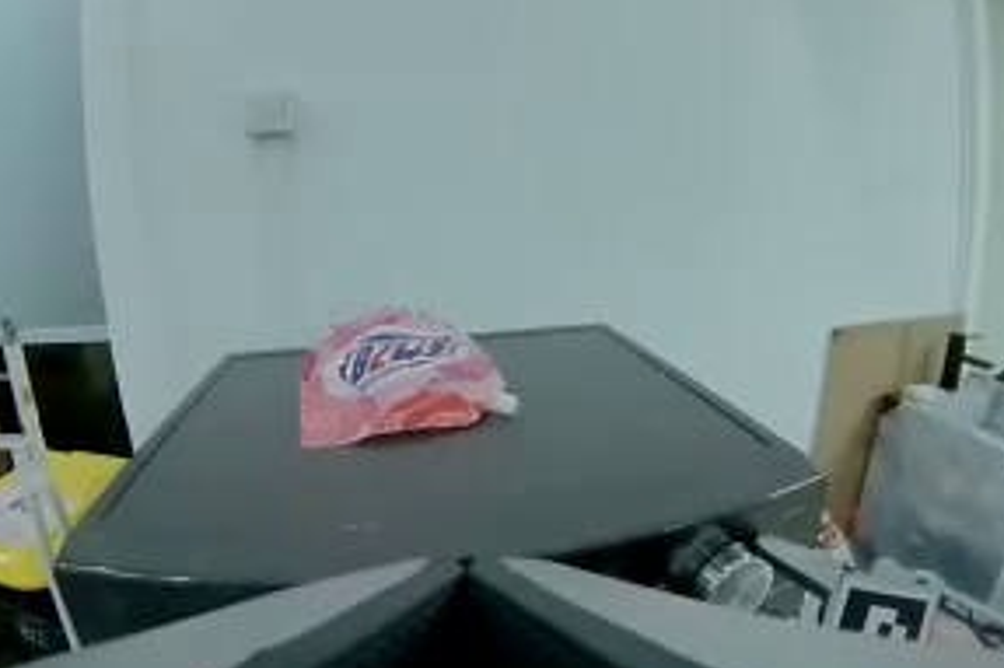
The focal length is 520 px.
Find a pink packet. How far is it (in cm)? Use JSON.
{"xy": [386, 372], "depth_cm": 55.6}
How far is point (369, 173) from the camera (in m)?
1.001
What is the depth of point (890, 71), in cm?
110.8
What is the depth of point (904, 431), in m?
1.163
